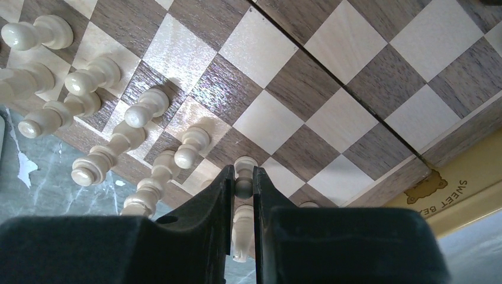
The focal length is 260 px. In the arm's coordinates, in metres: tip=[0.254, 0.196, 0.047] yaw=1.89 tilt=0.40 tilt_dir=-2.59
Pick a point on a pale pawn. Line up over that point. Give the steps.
Pale pawn: at (49, 32)
Going straight down, the gripper lands at: (249, 158)
Error right in the picture: about -0.095 m
Error up in the picture: about 0.075 m
Picture right, in the arm's axes = (cos(yaw), sin(yaw)) = (cos(1.89), sin(1.89)) = (-0.314, 0.949)
Picture up, in the arm's axes = (-sin(yaw), cos(yaw)) = (-0.949, -0.314)
Move = error right * picture right + error up * picture up = -0.095 * (-0.314, 0.949) + 0.075 * (-0.949, -0.314) = (-0.041, -0.114) m
New position = tip + move = (0.254, 0.196) + (-0.041, -0.114) = (0.213, 0.082) m
Distance to move = sqrt((-0.041)^2 + (-0.114)^2) = 0.121 m
Already lined up (within 0.02 m)? 0.121 >= 0.02, so no
